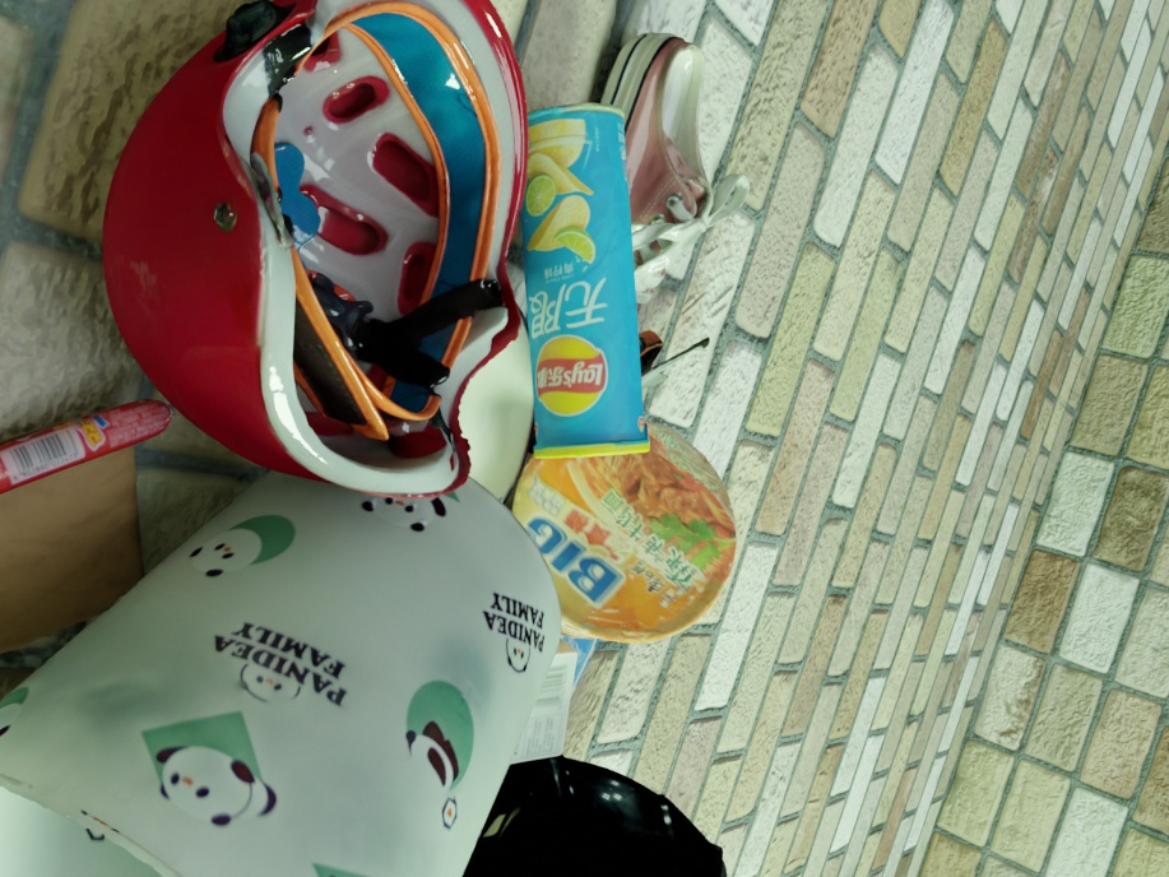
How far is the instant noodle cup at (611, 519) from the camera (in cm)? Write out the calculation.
Edge pixels: (605, 455), (659, 640)
True size: about 13.3 cm
Size in the image = sqrt((659 - 605)^2 + (640 - 455)^2) = 193 px
Focal length: about 1170 px
Depth = focal length * true size / size in the image = 1170 * 13.3 / 193 = 80.6 cm
